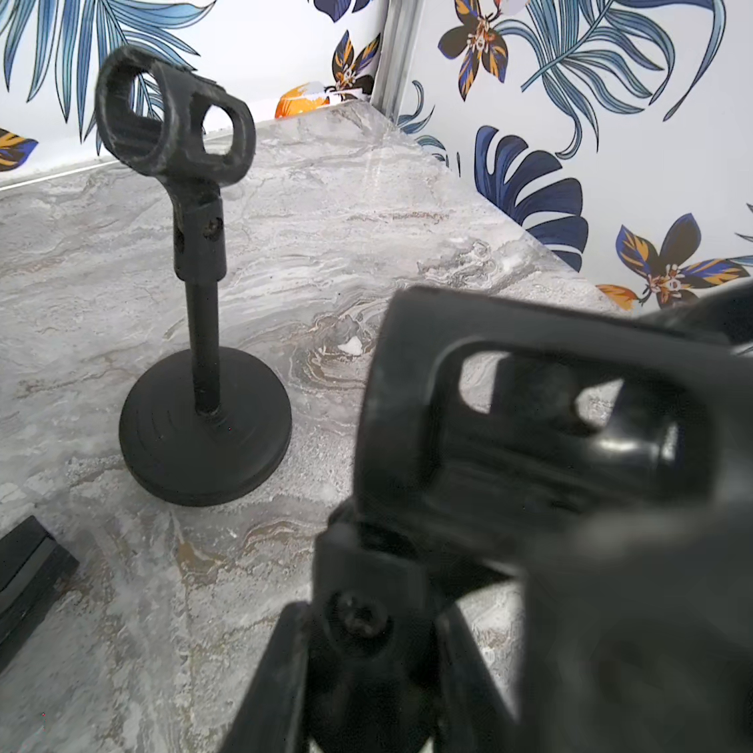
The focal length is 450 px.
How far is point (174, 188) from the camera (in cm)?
18.6
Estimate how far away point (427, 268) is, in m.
0.467
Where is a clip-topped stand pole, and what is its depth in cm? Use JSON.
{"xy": [206, 418], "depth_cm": 30.9}
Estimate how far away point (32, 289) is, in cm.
35.4
